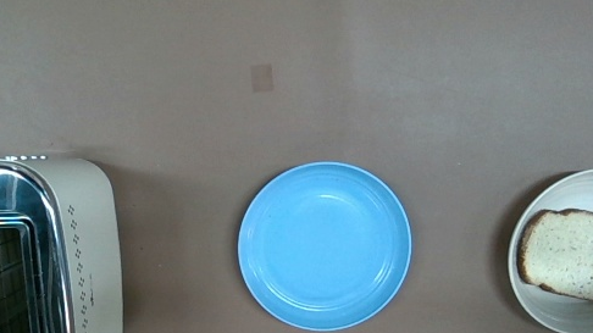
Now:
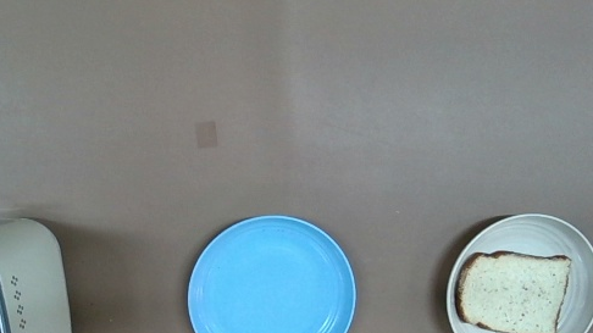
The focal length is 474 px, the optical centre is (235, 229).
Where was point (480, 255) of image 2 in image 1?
[547, 212]
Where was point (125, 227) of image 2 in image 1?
[176, 171]
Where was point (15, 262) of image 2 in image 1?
[71, 194]
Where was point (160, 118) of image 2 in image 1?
[215, 60]
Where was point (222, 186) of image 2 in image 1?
[276, 131]
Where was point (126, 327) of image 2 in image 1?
[175, 273]
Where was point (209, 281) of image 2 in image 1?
[259, 228]
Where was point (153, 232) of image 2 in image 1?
[204, 177]
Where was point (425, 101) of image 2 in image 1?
[495, 45]
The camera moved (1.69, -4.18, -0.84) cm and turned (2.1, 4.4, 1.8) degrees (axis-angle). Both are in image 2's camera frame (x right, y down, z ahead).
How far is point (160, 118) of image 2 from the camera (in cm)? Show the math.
In image 1: (215, 60)
Lens distortion: small
Corrected for the turn = (215, 60) rotated by (-2.1, -4.4, -1.8) degrees = (174, 80)
Disparity in y = 80 − 118 = -38 px
Pixels from centre = 80 − 229 = -149 px
Depth = (focal length × move down − pixels from centre × move ahead) ÷ disparity = (474 × (-4.18) − (-149) × (-0.84)) ÷ (-38) = (-1981.32 − 125.16) ÷ (-38) = -2106.48 ÷ (-38) = 55.4 cm
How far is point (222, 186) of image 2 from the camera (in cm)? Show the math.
In image 1: (276, 131)
Lens distortion: small
Corrected for the turn = (276, 131) rotated by (-2.1, -4.4, -1.8) degrees = (237, 149)
Disparity in y = 149 − 186 = -37 px
Pixels from centre = 149 − 229 = -80 px
Depth = (focal length × move down − pixels from centre × move ahead) ÷ disparity = (474 × (-4.18) − (-80) × (-0.84)) ÷ (-37) = (-1981.32 − 67.2) ÷ (-37) = -2048.52 ÷ (-37) = 55.4 cm
